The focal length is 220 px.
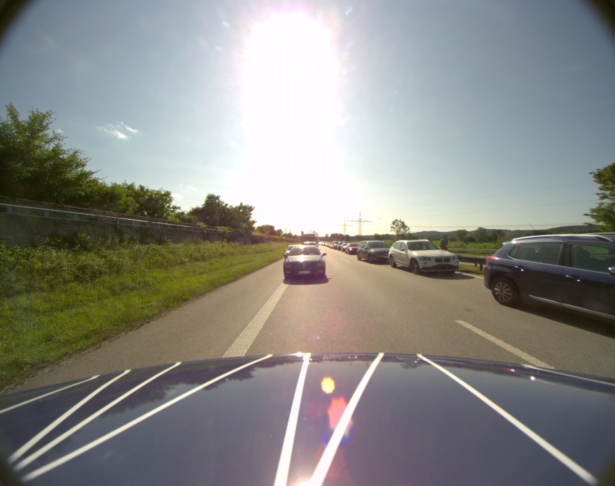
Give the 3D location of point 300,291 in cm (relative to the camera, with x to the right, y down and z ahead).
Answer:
(-30, 160, 757)

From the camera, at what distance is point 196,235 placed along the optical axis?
16.3 m

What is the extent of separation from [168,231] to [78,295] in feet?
24.7

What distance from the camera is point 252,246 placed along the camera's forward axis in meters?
28.1

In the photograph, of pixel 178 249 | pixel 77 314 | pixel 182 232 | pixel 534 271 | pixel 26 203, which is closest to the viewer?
pixel 534 271

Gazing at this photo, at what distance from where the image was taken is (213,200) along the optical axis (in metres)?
22.9

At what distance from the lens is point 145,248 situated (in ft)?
35.1

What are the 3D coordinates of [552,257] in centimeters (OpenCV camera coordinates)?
(489, 25, 434)

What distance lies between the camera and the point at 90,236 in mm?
8431

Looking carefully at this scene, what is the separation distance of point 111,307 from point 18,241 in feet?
11.8

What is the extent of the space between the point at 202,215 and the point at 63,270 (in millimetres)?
17524

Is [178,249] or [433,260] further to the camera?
[178,249]

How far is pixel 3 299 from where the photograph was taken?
5020 mm

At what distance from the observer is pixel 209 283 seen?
30.2 feet

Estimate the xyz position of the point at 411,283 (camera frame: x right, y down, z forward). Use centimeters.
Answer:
(390, 145, 817)

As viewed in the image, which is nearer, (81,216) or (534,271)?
(534,271)

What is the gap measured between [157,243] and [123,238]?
7.03 ft

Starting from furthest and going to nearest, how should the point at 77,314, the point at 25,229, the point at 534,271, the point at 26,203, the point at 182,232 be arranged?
the point at 182,232, the point at 26,203, the point at 25,229, the point at 77,314, the point at 534,271

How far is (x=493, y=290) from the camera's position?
497 cm

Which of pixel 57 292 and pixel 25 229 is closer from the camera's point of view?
pixel 57 292

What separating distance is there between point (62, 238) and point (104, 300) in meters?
3.44

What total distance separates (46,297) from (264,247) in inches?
1019

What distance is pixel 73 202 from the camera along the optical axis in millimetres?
8995
